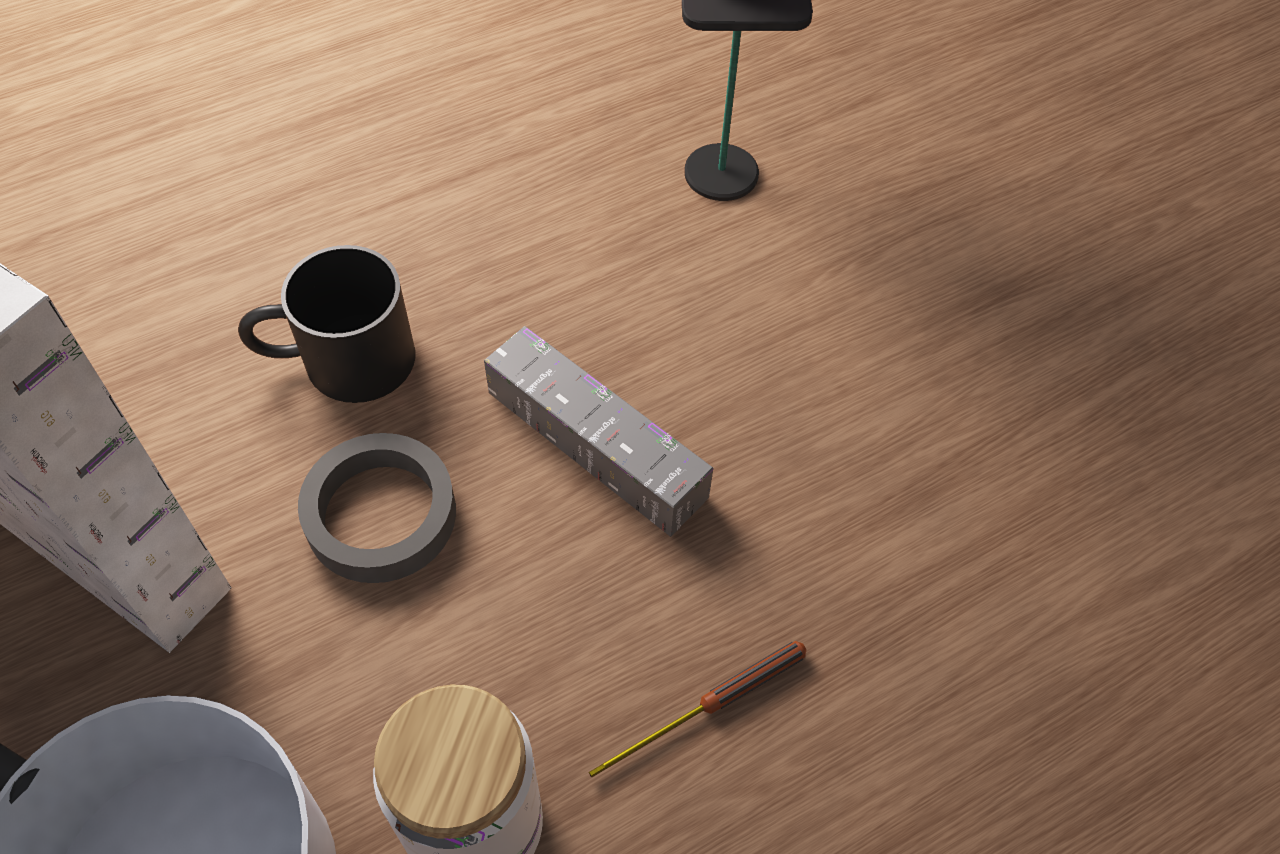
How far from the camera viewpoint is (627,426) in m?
0.817

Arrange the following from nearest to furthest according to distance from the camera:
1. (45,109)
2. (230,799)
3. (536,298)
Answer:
(230,799) < (536,298) < (45,109)

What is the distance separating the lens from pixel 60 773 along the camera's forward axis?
662mm

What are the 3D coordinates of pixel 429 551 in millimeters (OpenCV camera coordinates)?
(-139, 82, 796)

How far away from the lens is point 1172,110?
1055 mm

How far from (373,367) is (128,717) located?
11.32 inches

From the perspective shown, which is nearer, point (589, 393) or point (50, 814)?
point (50, 814)

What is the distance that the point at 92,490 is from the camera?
0.624 m

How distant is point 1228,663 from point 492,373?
0.526 metres

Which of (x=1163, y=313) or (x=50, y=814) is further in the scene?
(x=1163, y=313)

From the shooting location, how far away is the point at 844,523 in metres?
0.830

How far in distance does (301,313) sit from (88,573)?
24.0 centimetres

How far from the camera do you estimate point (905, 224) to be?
0.977 meters

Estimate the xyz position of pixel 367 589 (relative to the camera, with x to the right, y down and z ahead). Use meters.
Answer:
(-0.180, 0.107, 0.795)

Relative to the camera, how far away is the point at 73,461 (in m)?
0.601

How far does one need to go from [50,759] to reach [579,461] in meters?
0.372

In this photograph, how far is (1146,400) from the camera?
35.04 inches
